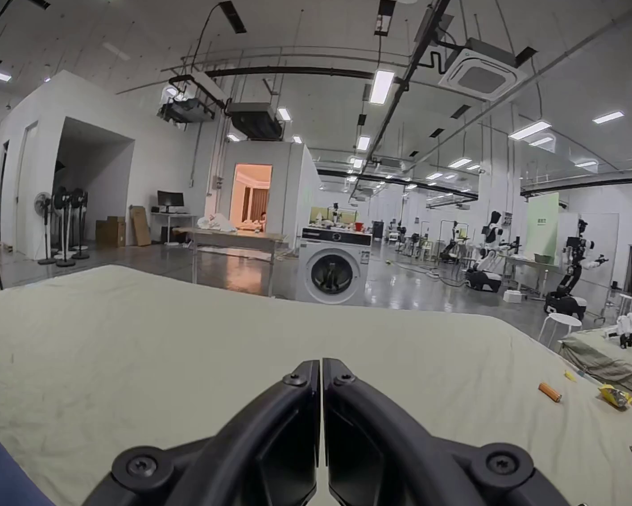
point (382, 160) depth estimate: 7670 millimeters
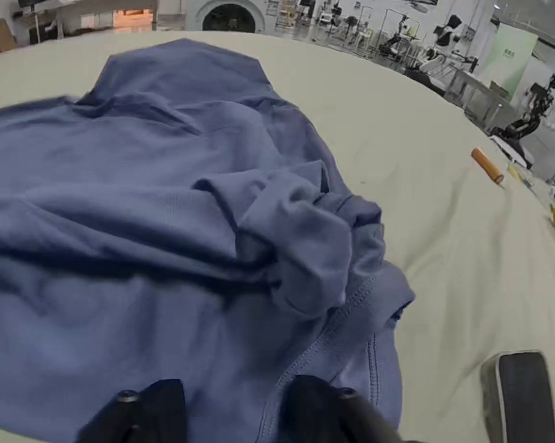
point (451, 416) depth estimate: 101 millimeters
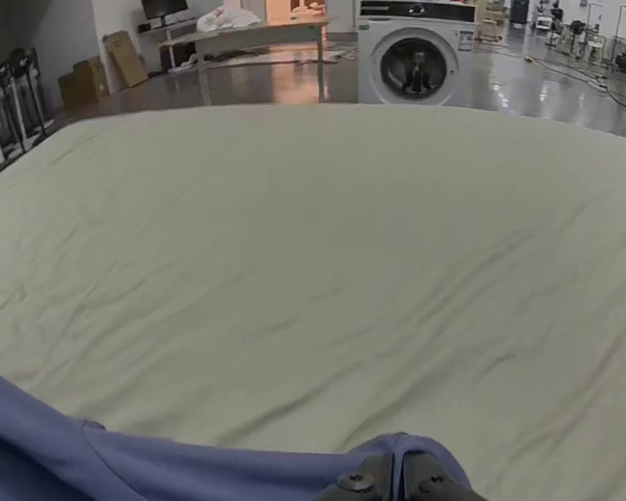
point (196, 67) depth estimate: 5503 millimeters
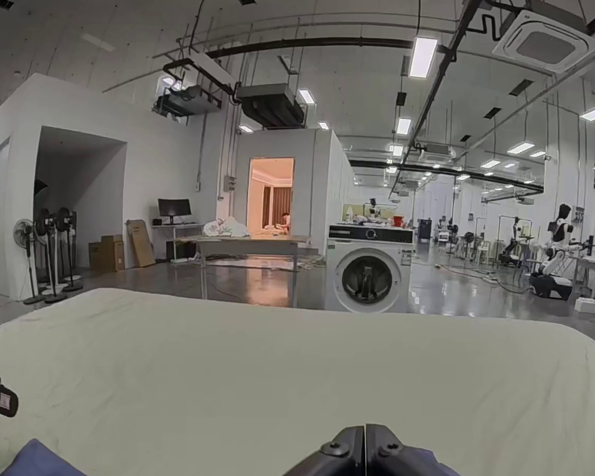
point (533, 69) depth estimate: 5041 millimeters
